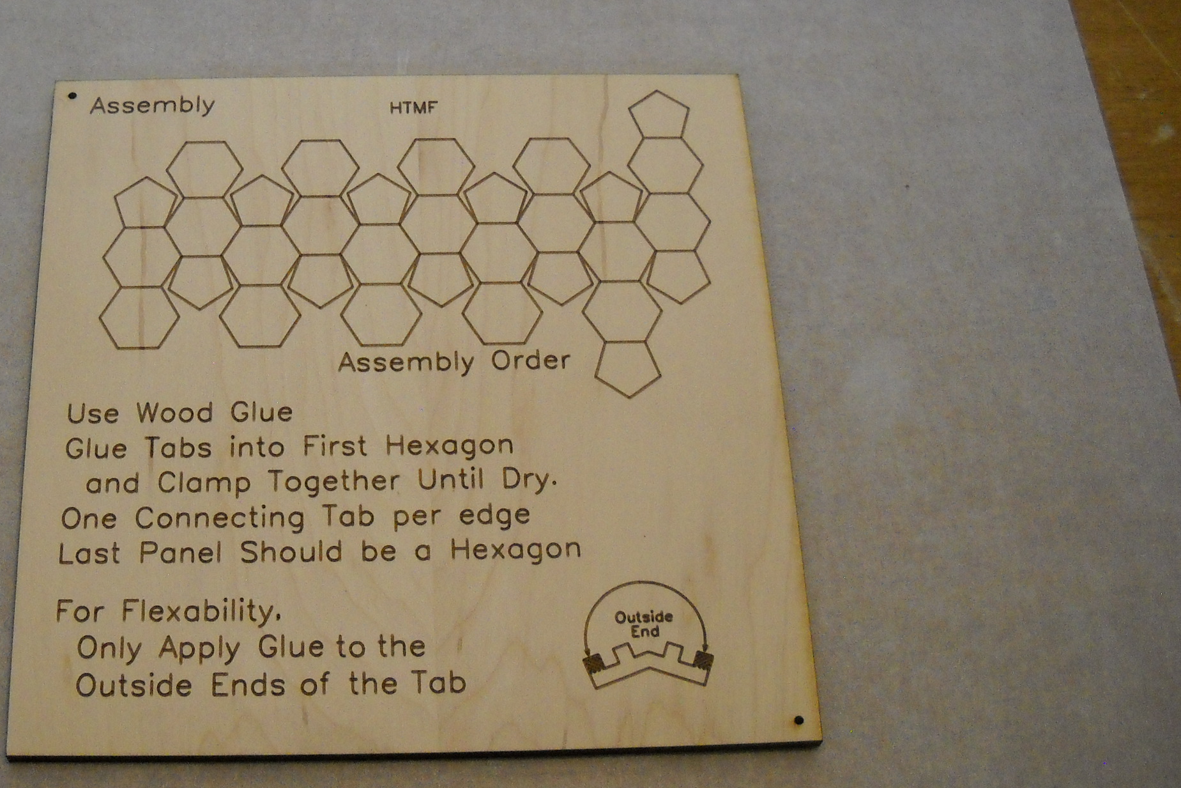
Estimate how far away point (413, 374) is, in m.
0.539
